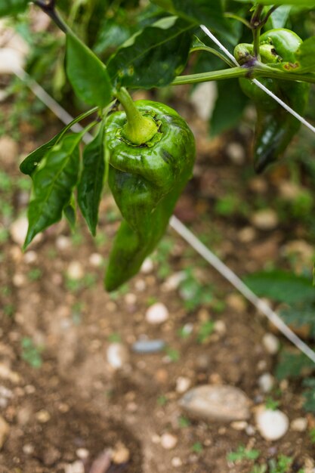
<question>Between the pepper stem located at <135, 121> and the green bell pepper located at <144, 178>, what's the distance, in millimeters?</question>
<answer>42 millimeters.</answer>
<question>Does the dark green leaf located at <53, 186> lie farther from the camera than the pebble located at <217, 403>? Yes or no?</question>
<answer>No.</answer>
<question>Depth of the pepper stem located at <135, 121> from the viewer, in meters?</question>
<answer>0.544 meters.</answer>
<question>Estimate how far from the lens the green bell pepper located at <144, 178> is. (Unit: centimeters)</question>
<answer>56.7 centimeters.</answer>
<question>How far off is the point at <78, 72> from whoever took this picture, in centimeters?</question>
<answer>48.6 centimeters.</answer>
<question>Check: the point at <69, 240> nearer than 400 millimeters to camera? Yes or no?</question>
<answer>No.</answer>
